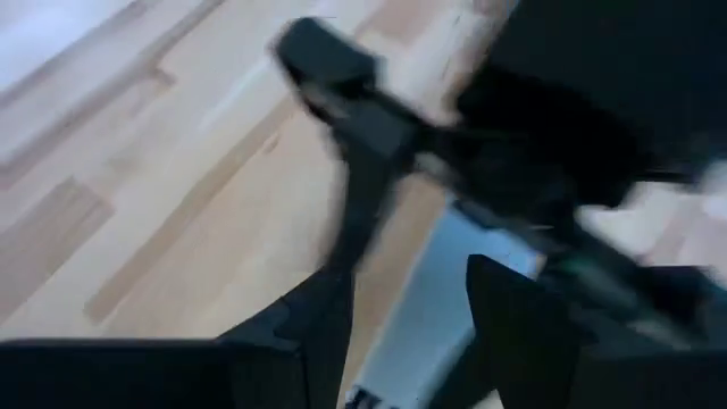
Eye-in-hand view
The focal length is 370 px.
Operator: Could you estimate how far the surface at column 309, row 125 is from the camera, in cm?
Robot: 30.2 cm
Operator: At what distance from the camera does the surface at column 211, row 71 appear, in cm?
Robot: 30.6 cm
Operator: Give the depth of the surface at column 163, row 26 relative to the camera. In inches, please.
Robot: 12.5 in
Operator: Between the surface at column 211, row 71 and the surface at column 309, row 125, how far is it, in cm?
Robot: 9.5 cm
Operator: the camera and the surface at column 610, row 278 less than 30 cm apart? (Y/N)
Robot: Y
